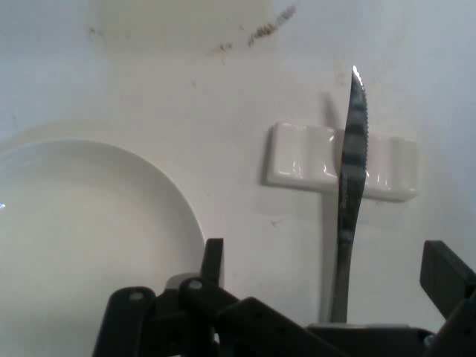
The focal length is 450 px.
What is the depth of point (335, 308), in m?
0.289
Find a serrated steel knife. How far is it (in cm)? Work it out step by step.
Location: (349, 193)
Opposite edges: (338, 193), (362, 196)
Apparent span = sqrt((362 - 338)**2 + (196 - 193)**2) = 24 px
Actual span ~ 1.6 cm
Depth = focal length * actual span / apparent span = 450 * 1.6 / 24 = 30.0 cm
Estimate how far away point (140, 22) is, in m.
0.324
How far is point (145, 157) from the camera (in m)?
0.306
